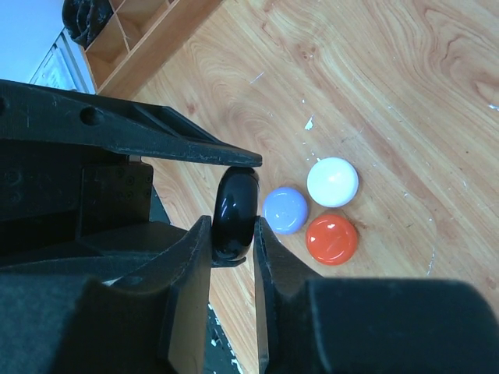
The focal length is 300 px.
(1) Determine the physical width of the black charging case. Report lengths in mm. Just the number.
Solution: 19
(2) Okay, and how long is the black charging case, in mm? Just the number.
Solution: 52
